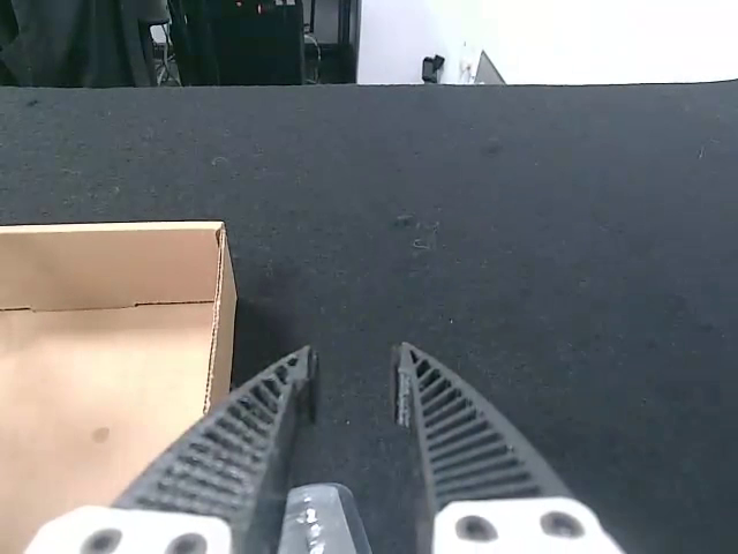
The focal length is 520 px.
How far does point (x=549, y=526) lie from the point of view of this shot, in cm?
7.7 cm.

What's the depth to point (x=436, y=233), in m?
0.323 m.

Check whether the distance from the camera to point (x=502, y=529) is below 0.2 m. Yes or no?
yes

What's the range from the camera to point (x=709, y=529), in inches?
Point (x=709, y=529) sits about 8.4 in away.

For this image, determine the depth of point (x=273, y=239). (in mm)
It's about 318 mm away.

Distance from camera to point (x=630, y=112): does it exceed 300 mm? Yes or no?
yes

